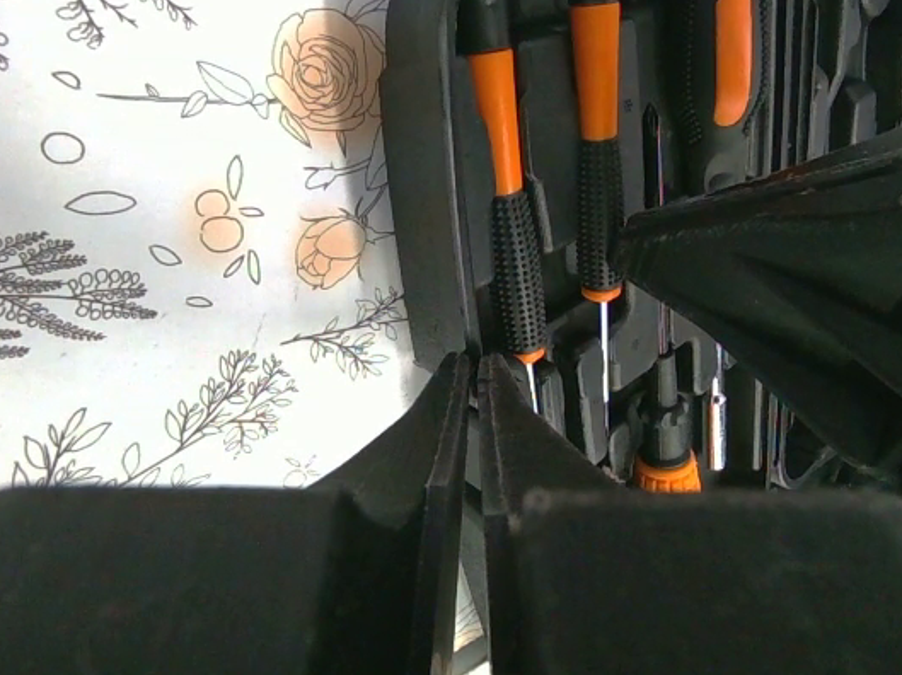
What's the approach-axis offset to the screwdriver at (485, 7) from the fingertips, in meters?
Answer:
approximately 0.050 meters
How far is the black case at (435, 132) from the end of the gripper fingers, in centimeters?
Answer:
approximately 5.2 centimeters
